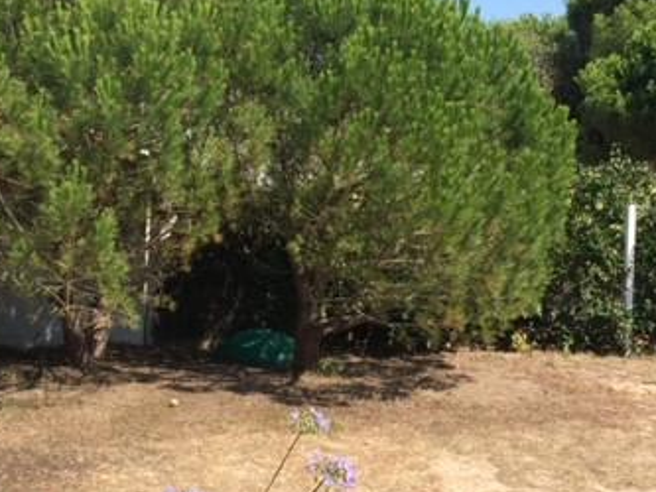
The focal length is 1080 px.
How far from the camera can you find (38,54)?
8205 mm

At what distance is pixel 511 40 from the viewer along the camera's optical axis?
9.94 meters

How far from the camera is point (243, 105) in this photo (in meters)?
8.73

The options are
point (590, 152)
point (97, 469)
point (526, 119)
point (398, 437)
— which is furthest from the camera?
point (590, 152)

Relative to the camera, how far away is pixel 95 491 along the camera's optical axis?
6.11m

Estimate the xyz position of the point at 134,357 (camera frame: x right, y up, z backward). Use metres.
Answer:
(-1.95, -1.12, -10.90)

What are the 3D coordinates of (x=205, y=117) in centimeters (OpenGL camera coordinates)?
(-96, 101, -843)

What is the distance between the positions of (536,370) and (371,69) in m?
4.23

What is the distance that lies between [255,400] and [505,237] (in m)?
2.44

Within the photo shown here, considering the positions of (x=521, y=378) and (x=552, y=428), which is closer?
(x=552, y=428)

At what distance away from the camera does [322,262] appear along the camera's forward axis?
881 centimetres

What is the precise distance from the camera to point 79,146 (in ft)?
26.7

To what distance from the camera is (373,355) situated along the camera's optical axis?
1146 cm

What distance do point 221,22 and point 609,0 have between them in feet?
73.6

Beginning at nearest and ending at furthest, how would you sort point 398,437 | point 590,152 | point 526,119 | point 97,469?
1. point 97,469
2. point 398,437
3. point 526,119
4. point 590,152

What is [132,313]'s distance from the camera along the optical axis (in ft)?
27.8

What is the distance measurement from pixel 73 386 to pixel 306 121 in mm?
3018

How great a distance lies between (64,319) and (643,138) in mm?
12270

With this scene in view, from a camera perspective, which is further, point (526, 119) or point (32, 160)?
point (526, 119)

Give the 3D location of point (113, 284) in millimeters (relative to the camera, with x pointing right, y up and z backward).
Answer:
(-1618, -288, -8128)

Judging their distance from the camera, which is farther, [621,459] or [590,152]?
[590,152]

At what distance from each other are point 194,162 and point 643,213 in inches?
247

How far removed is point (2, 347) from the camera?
11166 millimetres
